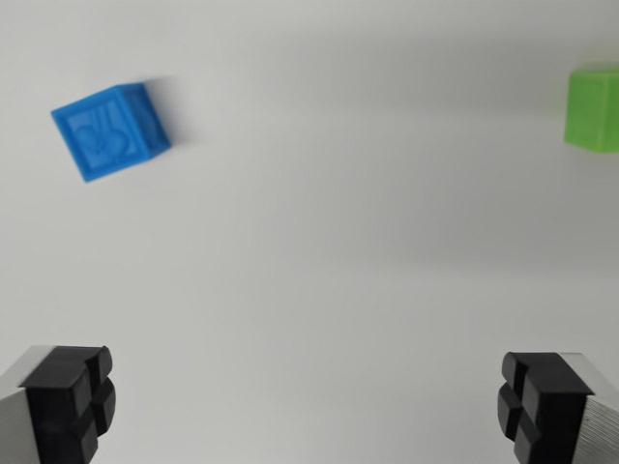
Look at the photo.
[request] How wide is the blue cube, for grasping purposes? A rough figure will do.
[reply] approximately 7 cm
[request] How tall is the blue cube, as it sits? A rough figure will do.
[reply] approximately 5 cm
